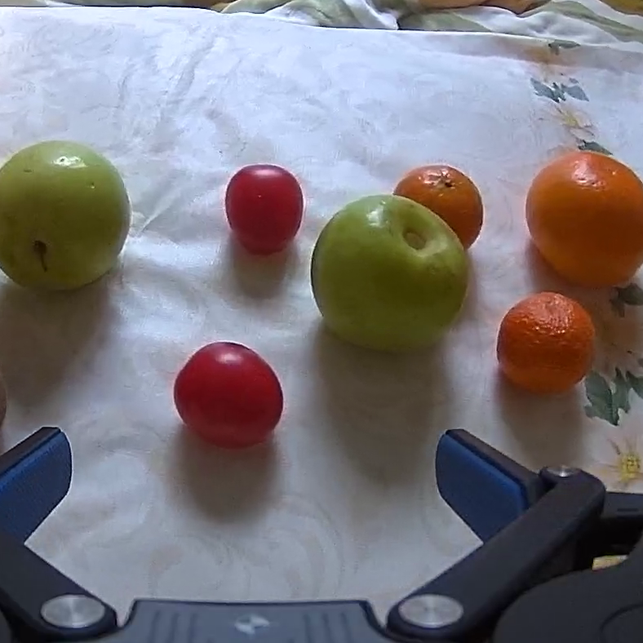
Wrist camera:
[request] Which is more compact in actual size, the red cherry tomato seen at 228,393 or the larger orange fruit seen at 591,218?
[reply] the red cherry tomato
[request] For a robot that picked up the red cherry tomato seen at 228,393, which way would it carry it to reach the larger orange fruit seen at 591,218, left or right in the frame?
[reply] right
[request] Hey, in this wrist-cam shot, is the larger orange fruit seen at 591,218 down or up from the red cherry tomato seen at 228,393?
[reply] up
